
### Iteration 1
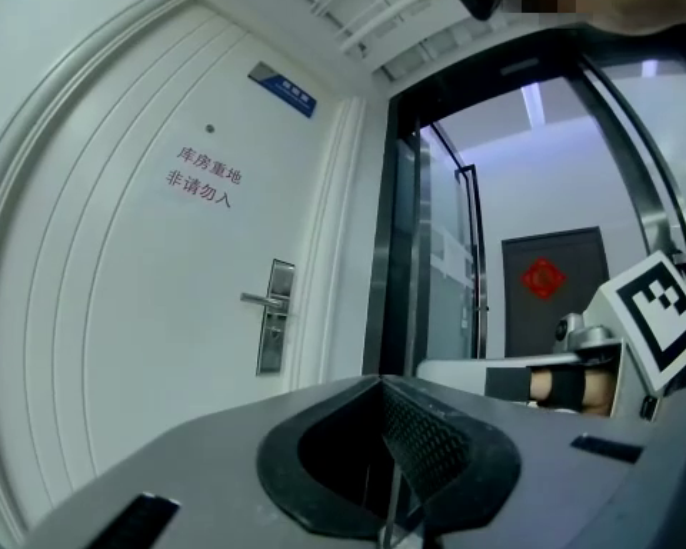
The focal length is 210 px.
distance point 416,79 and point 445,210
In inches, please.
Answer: Looks like 37.0 in.
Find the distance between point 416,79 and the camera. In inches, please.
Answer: Depth: 41.8 in.

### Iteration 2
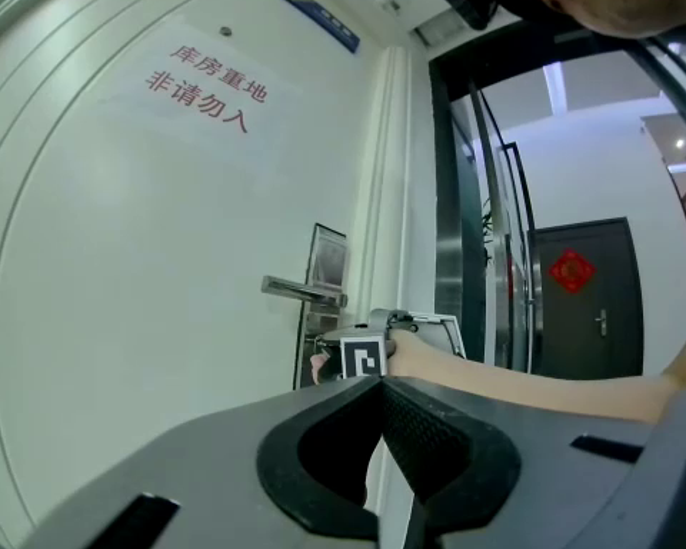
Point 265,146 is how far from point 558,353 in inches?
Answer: Around 131.8 in, point to point.
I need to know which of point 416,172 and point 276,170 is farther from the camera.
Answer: It's point 416,172.
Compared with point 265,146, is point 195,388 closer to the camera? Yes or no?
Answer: yes
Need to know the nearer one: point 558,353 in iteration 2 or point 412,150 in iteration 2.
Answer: I'd say point 412,150 in iteration 2.
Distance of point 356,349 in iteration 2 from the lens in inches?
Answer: The camera is 7.1 in from point 356,349 in iteration 2.
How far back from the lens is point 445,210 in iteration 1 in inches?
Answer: 41.3 in or so.
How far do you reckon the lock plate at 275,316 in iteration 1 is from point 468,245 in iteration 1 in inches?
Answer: That's roughly 48.6 in.
